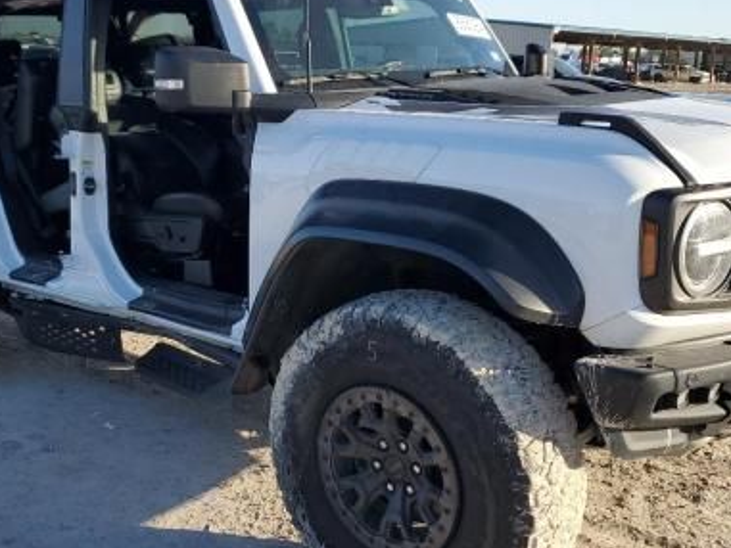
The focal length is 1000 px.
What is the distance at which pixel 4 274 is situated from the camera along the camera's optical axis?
509cm

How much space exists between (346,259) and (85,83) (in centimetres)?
185

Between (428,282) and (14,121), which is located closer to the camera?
(428,282)

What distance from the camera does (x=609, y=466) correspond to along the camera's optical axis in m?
4.42

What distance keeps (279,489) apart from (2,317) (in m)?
3.84

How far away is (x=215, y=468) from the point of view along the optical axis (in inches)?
172

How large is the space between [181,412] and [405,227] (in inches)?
95.8

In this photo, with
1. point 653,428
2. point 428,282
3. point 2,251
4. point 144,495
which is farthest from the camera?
point 2,251

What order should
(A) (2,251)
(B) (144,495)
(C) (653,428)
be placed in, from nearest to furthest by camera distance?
(C) (653,428) → (B) (144,495) → (A) (2,251)

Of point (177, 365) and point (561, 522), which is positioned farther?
point (177, 365)

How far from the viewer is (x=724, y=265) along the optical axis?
9.54ft

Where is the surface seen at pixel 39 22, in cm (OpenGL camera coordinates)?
(-177, 137, -534)

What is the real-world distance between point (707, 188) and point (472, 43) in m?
2.13

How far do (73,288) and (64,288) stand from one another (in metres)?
0.07

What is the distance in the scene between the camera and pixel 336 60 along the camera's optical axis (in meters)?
4.00

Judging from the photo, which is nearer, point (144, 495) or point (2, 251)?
point (144, 495)

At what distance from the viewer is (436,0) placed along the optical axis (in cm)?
472

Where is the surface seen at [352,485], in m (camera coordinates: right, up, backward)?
(-0.04, -0.69, -3.23)

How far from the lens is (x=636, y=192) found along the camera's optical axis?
272cm

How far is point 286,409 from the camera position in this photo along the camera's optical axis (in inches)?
131

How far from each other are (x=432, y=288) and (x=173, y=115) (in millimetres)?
2131

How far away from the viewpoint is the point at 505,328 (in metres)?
3.03

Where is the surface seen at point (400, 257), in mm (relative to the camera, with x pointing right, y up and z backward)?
(112, 53, -3267)
